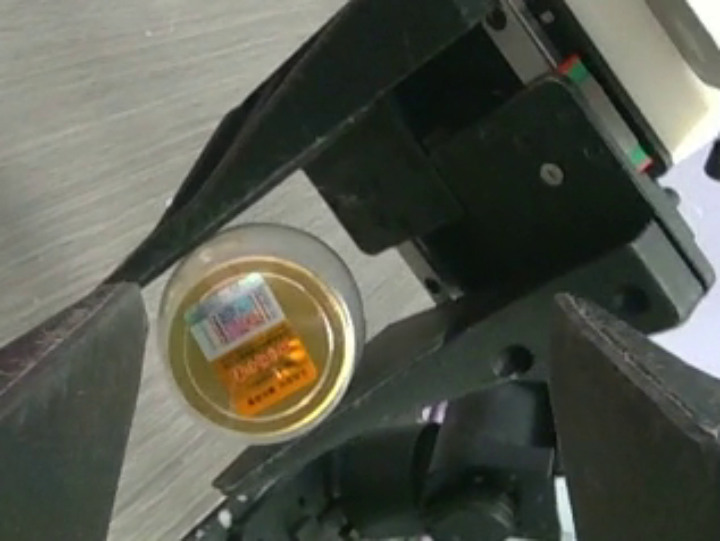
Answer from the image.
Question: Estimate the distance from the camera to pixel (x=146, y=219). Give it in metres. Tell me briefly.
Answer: Somewhere near 0.45 m.

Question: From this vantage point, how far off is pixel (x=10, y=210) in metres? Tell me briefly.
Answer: Depth: 0.39 m.

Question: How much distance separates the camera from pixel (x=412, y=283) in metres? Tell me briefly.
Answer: Somewhere near 0.65 m.

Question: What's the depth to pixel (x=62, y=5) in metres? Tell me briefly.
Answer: Somewhere near 0.44 m.

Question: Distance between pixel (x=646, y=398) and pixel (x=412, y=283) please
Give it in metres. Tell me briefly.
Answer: About 0.55 m.

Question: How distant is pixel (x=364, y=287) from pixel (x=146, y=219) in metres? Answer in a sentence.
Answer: It comes to 0.19 m.

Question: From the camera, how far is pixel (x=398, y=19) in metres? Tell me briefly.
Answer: Approximately 0.19 m.

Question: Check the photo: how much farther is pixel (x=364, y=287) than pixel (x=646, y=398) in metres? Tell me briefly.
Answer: Close to 0.50 m.

